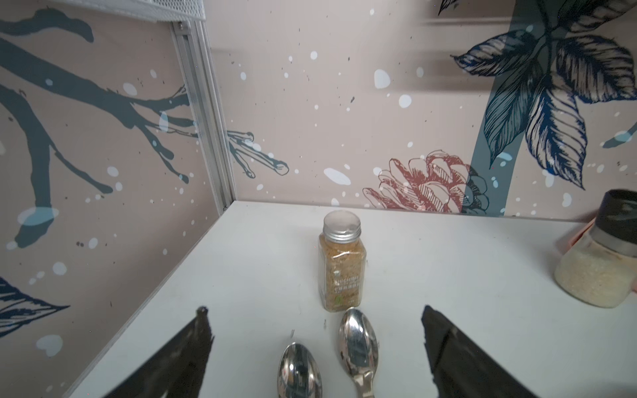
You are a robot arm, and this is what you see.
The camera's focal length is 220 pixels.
Given 50 inches, is the spot at pixel (275, 153) nearer the camera than that? Reply YES or NO.
YES.
Could you check if the spot at pixel (265, 95) is closer to the camera than 30 inches? Reply YES or NO.
YES.
i need the depth for the spot at pixel (321, 305)
A rough figure will do.
11 inches.
